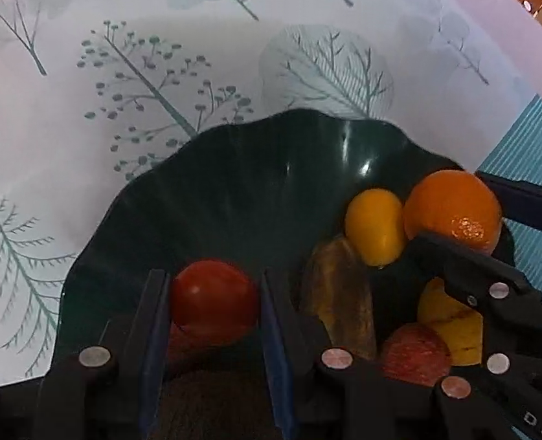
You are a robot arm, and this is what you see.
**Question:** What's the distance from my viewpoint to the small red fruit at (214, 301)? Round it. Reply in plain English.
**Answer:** Close to 11cm.

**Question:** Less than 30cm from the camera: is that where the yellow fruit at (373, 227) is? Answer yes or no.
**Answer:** yes

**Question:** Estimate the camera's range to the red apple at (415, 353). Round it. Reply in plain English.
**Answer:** Roughly 15cm from the viewpoint.

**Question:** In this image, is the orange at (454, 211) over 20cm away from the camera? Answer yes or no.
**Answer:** no

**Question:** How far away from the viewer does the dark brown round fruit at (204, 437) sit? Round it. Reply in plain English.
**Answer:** Maybe 11cm.

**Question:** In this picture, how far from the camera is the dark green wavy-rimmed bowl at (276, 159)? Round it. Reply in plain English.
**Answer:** Close to 19cm.

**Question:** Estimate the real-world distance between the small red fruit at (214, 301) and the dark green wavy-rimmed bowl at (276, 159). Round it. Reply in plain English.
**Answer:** About 10cm apart.

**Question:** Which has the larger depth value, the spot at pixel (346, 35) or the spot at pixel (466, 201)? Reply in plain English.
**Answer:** The spot at pixel (346, 35), I'd say.

